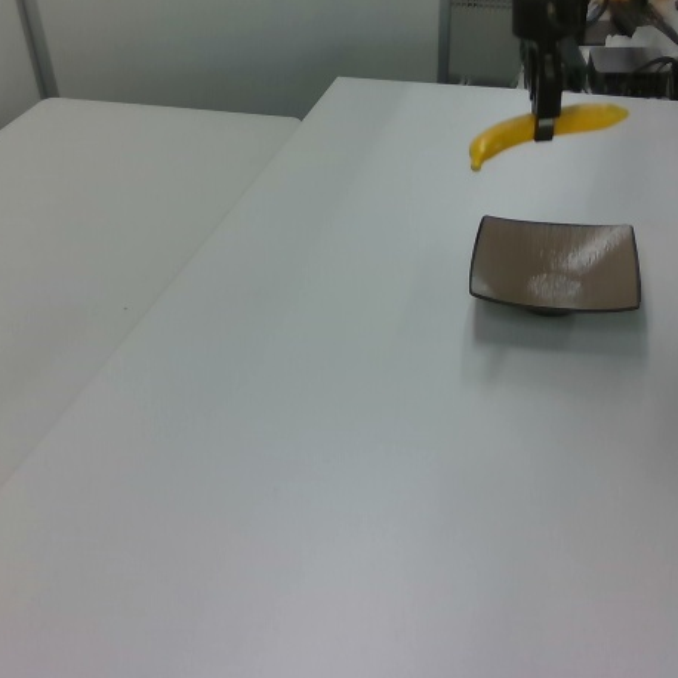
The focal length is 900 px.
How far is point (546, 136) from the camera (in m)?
1.094
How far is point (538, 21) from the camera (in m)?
1.014
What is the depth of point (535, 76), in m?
1.062
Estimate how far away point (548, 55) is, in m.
1.033
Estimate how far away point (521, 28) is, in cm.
103.2
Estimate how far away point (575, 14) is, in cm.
101.6
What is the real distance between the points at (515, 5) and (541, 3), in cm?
3.5
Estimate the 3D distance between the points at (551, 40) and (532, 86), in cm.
6.1
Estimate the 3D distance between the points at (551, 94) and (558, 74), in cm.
2.6
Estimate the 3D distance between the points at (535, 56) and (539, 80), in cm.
5.0
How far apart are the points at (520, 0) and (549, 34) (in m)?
0.051
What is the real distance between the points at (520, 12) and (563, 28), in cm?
5.1
